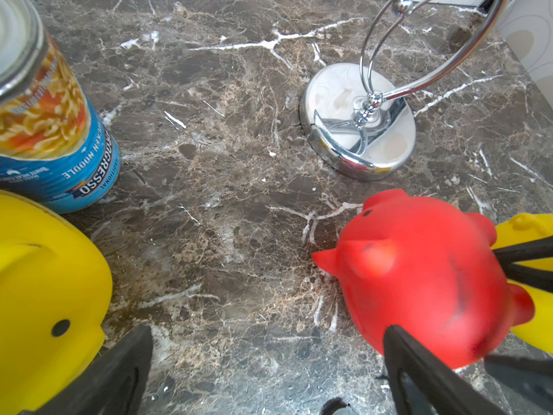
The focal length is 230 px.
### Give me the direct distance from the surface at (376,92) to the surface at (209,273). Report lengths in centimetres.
~24.5 cm

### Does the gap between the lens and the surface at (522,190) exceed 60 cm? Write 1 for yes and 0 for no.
0

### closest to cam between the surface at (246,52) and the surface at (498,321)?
The surface at (498,321)

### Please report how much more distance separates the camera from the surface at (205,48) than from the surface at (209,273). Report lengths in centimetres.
~7.4 cm

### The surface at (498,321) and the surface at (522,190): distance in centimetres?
~30.8 cm

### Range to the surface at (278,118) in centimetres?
~26.7 cm

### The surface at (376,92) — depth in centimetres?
~25.8 cm

